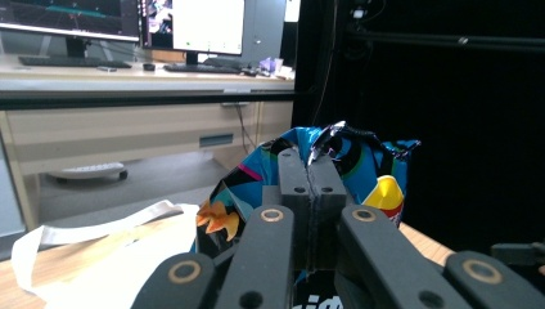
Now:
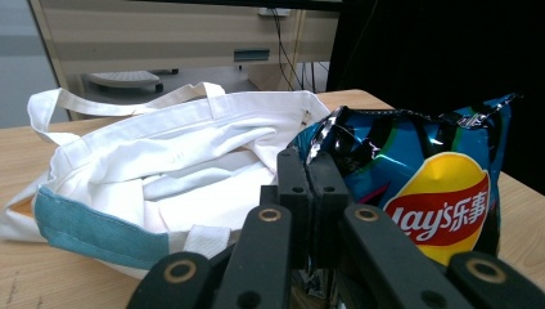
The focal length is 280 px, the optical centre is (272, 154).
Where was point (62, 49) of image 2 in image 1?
[22, 151]
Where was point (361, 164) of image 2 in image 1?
moved
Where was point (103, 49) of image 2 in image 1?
[67, 147]
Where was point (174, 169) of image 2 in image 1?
hidden
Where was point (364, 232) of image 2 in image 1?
on the gripper
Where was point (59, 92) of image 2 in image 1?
[40, 231]
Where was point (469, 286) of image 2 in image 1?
on the gripper
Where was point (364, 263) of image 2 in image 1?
on the gripper
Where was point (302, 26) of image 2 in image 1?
[262, 110]
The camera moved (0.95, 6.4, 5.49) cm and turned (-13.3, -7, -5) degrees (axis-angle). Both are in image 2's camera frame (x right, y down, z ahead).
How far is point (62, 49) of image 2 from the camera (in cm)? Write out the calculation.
Match in image 1: (22, 151)
Lens distortion: small
Without the rotation = (22, 151) rotated by (13.3, 7, 5) degrees = (74, 69)
Disparity in y = 69 - 49 = 20 px
Pixels from centre = 69 - 154 = -85 px
Depth = (focal length · move down - pixels from centre · move ahead) / disparity = (280 · 6.4 - (-85) · 5.49) / 20 = (1792 - (-466.65)) / 20 = 2258.65 / 20 = 112.9 cm
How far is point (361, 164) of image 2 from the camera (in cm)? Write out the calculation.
Match in image 1: it moved, so can't triangulate
Depth by eye ≈ 11.1 cm
